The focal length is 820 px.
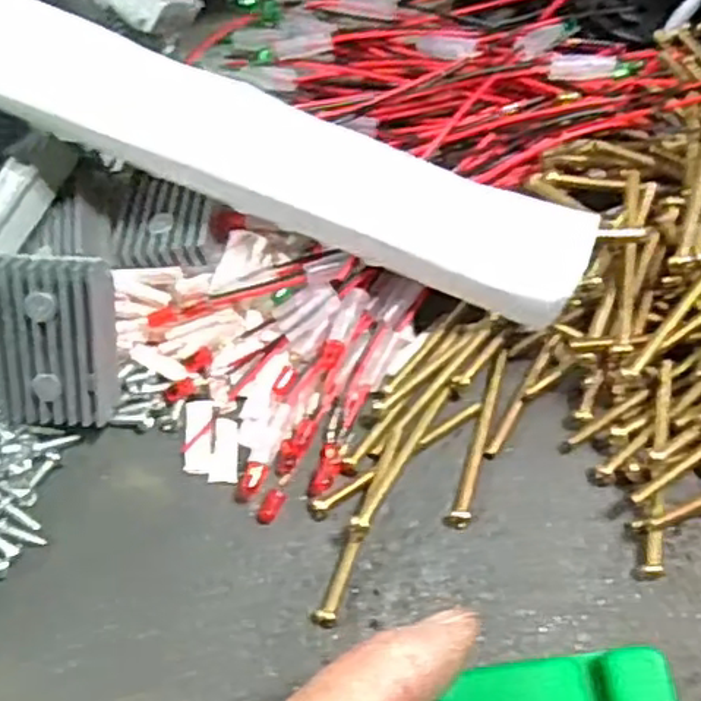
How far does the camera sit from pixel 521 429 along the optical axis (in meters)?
0.238

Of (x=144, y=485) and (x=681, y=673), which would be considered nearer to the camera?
(x=681, y=673)

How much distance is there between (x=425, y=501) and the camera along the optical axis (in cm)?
22.9

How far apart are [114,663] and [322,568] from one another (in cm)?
6.0

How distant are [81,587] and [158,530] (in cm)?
2.6

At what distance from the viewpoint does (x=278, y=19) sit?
0.293 metres

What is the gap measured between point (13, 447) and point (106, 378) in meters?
0.036

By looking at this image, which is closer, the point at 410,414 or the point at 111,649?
the point at 111,649

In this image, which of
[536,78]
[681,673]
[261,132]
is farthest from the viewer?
[536,78]

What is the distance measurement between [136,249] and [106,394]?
0.045 metres

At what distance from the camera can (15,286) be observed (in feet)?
0.698

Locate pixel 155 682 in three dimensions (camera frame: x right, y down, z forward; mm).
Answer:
(-51, 86, 204)

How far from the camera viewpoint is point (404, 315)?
24.5 cm

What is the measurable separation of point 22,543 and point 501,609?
0.131 meters

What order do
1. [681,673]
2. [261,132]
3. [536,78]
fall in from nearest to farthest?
[681,673]
[261,132]
[536,78]

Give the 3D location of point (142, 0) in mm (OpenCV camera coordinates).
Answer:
(-64, -107, 256)

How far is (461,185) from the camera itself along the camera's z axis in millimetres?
230

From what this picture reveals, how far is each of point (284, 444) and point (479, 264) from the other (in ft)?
0.241

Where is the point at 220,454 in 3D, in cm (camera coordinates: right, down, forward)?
(-3.7, 3.0, 23.0)

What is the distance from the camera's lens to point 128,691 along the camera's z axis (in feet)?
0.665

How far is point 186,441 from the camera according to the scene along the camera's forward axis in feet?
0.764

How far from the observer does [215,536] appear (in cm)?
22.2

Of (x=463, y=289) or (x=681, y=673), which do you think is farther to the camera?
(x=463, y=289)
